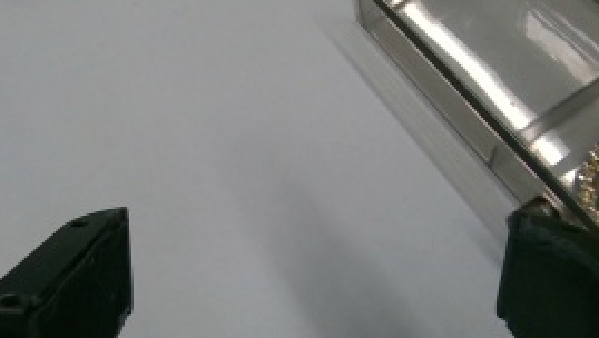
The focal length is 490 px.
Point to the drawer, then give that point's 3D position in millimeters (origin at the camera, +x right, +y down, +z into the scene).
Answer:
(486, 32), at (67, -49, 182)

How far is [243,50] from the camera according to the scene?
0.666 feet

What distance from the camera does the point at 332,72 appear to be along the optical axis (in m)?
0.190

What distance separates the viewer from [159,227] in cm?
18.1

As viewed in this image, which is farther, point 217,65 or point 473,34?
point 217,65

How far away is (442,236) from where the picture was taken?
0.517 feet

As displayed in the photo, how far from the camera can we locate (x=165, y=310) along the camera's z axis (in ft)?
0.550

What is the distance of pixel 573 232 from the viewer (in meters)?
0.084

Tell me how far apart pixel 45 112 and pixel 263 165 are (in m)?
0.111

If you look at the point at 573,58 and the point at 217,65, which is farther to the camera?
the point at 217,65

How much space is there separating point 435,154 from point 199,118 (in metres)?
0.092

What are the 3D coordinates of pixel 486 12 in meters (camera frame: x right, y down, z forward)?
(0.068, -0.057, 0.185)

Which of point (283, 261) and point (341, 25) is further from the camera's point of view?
point (341, 25)

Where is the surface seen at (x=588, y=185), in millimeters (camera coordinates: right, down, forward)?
(88, 5, 154)

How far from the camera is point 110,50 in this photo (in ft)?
0.722

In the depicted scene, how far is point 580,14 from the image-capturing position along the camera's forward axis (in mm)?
177

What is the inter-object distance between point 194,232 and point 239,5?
10.1cm

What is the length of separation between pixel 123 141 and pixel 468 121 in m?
0.134
